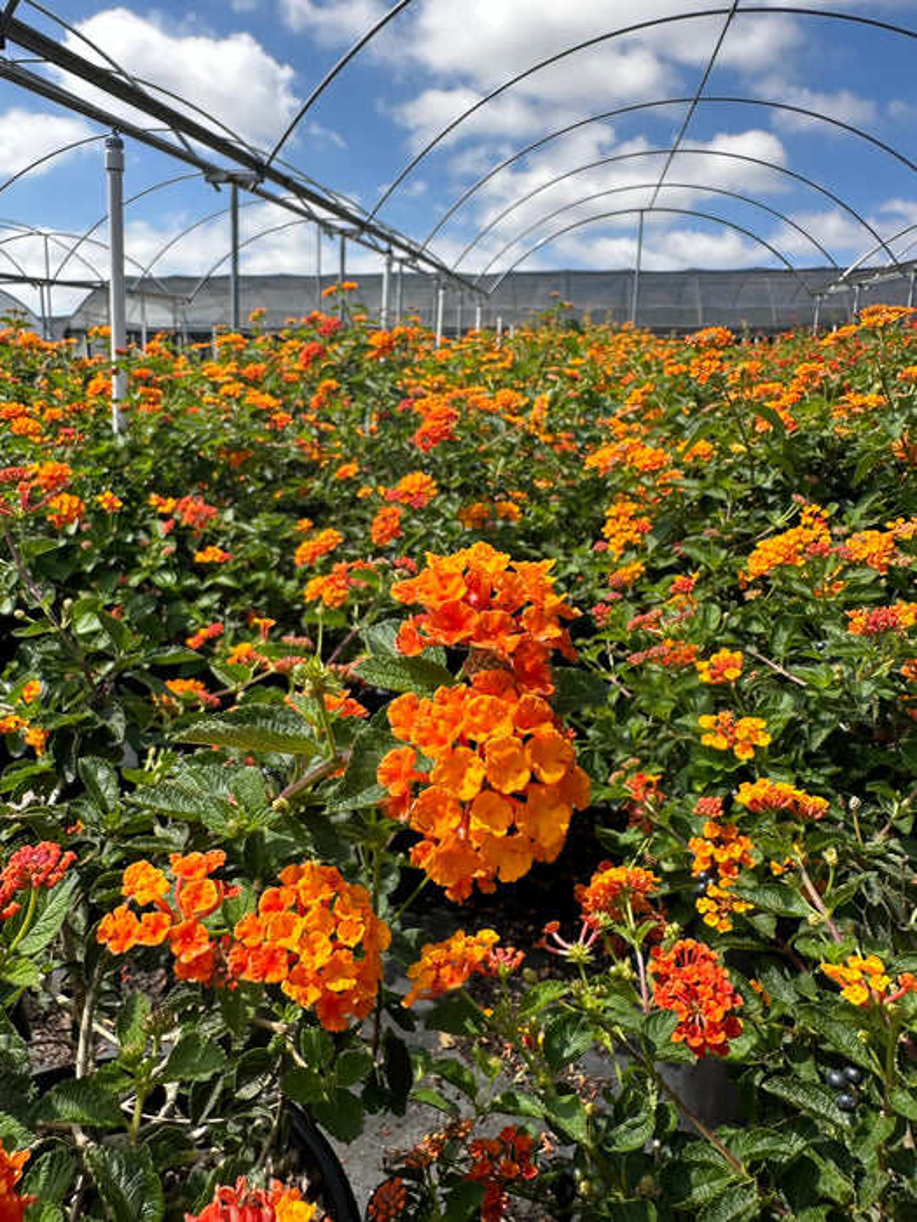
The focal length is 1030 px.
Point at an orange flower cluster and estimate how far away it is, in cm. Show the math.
Position in the image: (481, 781)
Edge pixels: (463, 685), (493, 887)
Apparent span = sqrt((493 - 463)^2 + (887 - 685)^2) = 204 px
Physical span ≈ 5.3 cm
Depth = focal length * physical span / apparent span = 1030 * 5.3 / 204 = 26.8 cm
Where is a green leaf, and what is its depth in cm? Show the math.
Position in the image: (254, 730)
Edge pixels: (180, 730), (313, 734)
Apparent span = sqrt((313 - 180)^2 + (734 - 730)^2) = 133 px
Physical span ≈ 3.8 cm
Depth = focal length * physical span / apparent span = 1030 * 3.8 / 133 = 29.4 cm
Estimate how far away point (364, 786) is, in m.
0.28
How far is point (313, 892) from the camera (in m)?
0.28
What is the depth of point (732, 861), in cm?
40.3
